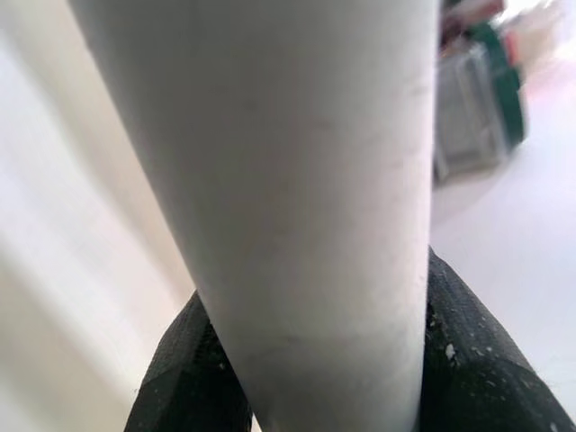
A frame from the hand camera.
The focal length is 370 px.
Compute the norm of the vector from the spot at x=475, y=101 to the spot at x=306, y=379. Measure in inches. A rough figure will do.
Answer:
36 in
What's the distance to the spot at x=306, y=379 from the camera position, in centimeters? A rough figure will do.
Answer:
6 cm
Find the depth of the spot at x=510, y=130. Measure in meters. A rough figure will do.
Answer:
0.83 m
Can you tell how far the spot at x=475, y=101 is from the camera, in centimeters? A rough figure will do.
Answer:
82 cm
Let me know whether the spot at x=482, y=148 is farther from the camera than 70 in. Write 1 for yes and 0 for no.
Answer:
0
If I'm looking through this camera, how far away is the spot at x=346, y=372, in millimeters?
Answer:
54 mm
